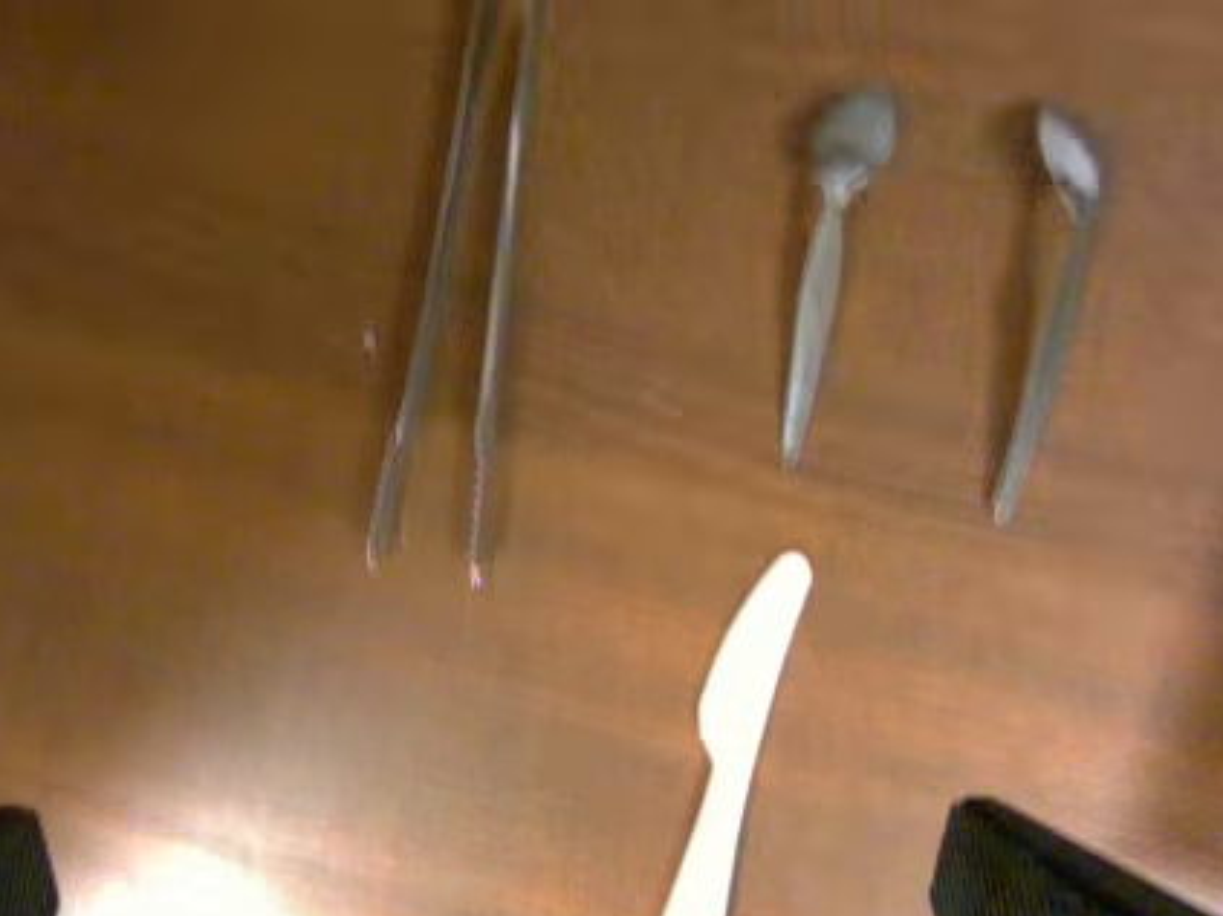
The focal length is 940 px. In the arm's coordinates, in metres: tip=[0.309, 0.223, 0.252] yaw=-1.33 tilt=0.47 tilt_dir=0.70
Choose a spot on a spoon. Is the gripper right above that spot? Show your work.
Spoon: pixel (854, 134)
Going straight down, the gripper lands at: (652, 590)
Offset right in the picture ≈ 0.069 m
Offset up in the picture ≈ 0.162 m
Picture right, in the arm's axes = (cos(yaw), sin(yaw)) = (cos(-1.33), sin(-1.33)) = (0.238, -0.971)
Picture up, in the arm's axes = (-sin(yaw), cos(yaw)) = (0.971, 0.238)
Move = offset right × picture right + offset up × picture up = 0.069 × (0.238, -0.971) + 0.162 × (0.971, 0.238) = (0.174, -0.028) m
New position = tip + move = (0.309, 0.223) + (0.174, -0.028) = (0.483, 0.195) m
Distance to move = √(0.174² + (-0.028)²) = 0.176 m
Lined up (within 0.02 m)? 0.176 ≥ 0.02, so no
